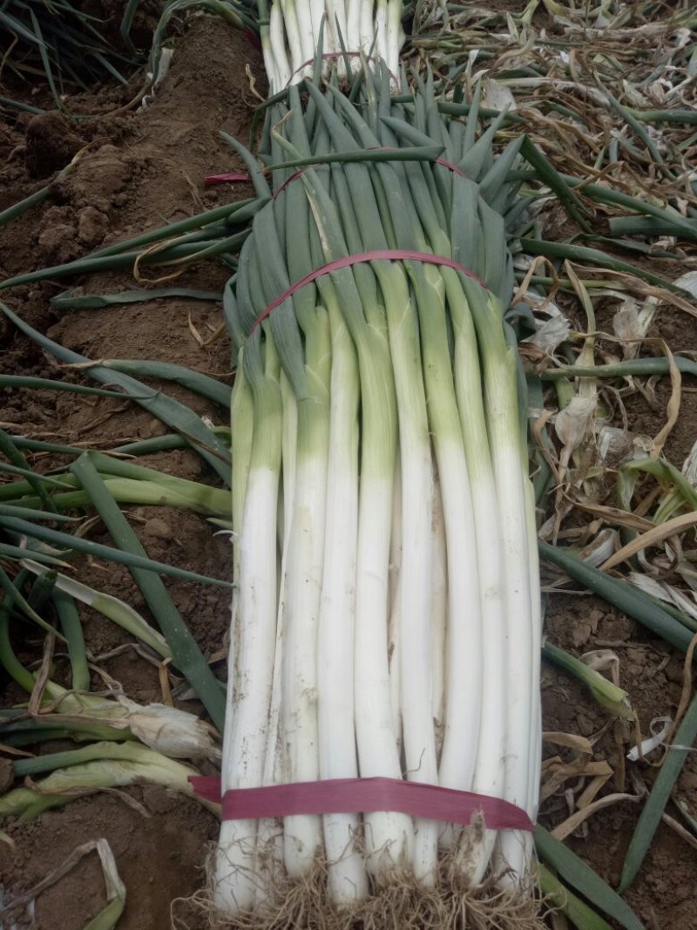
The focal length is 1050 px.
Question: I'd like to know the width of the bundle of green onion located at x=382, y=511. Answer in inches. Leave out the unit.
Answer: 10.6

Question: Not the length, the width: how wide is the plastic tie band located at x=362, y=801? Answer in inches. Leave out the unit.
Answer: 1.0

Question: The bundle of green onion located at x=382, y=511 — depth? Answer in inches. Leave out the unit.
Answer: 36.2

